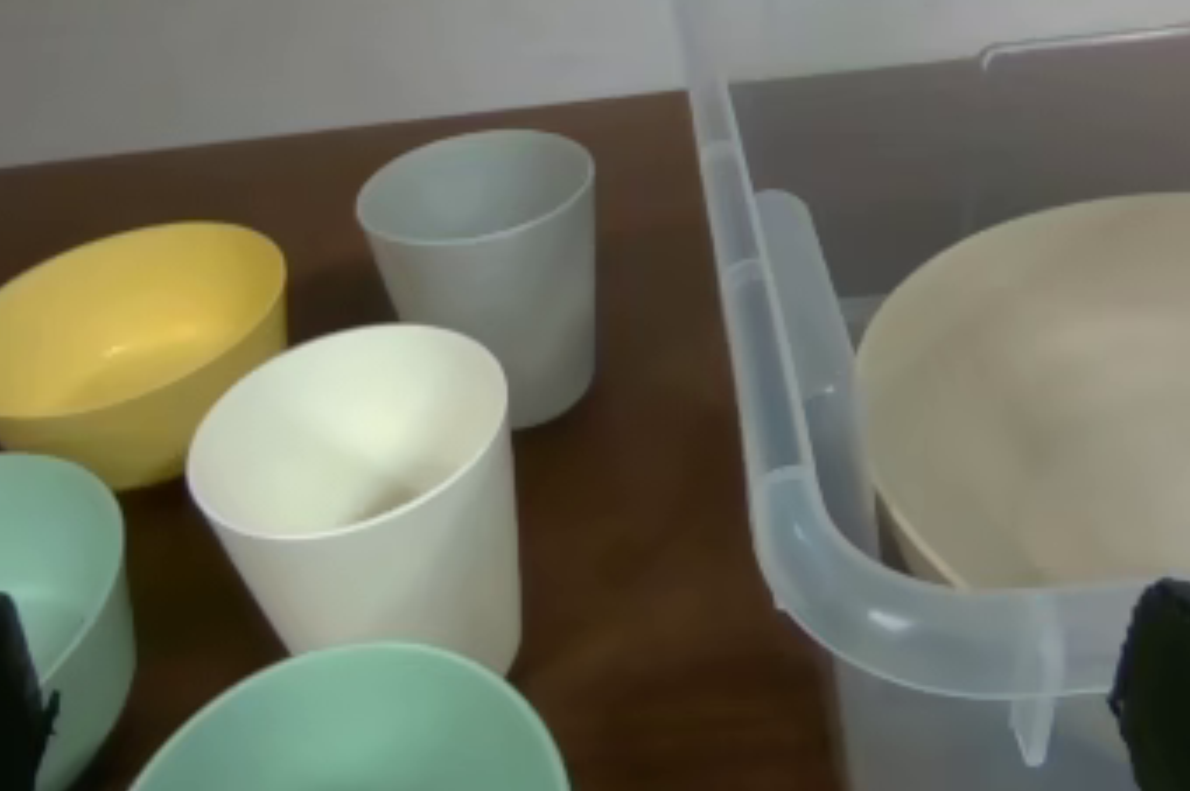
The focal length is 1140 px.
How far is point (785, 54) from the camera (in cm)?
34.9
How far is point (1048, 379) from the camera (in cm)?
33.0
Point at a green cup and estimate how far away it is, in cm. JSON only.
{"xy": [365, 764], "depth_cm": 21.4}
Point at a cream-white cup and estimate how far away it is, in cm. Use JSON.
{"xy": [351, 449], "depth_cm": 30.9}
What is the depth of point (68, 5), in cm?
60.4
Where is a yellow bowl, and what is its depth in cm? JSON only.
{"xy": [92, 355], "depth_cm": 44.4}
